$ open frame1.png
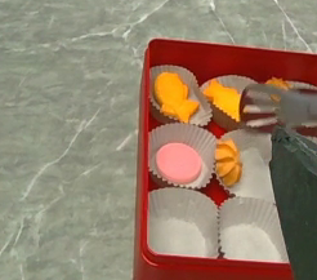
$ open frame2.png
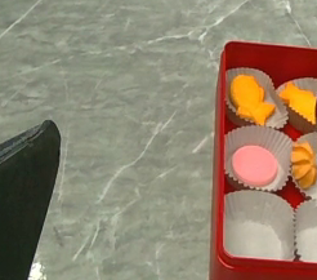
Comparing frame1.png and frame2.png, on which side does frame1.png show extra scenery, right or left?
Right
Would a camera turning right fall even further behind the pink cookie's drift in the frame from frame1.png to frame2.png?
No
